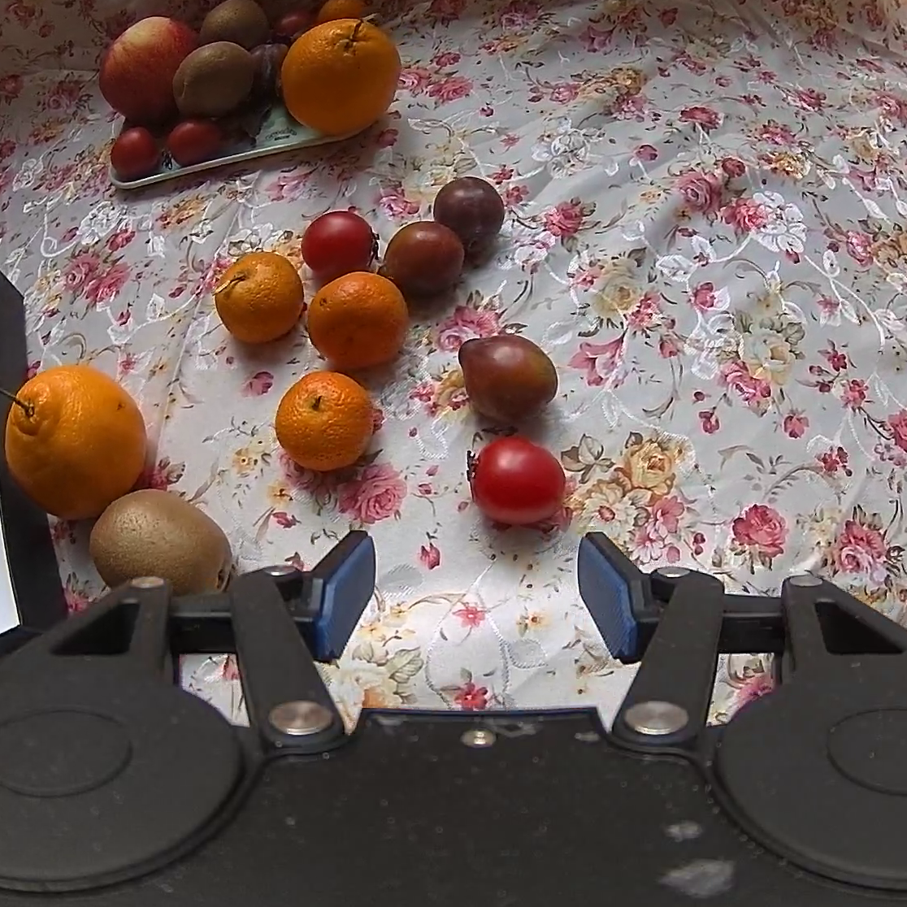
Q: A hand sweeping in sideways from the left side of the frame would come level with which one first, the tomato seen at (517,480) or the apple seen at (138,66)?
A: the apple
Q: If the apple were mistakenly moved to exactly where the tomato seen at (517,480) is, would it shift to the left or right?
A: right
Q: Sweeping upward from the bottom border of the picture, would the tomato seen at (517,480) be reached before the apple?
A: yes
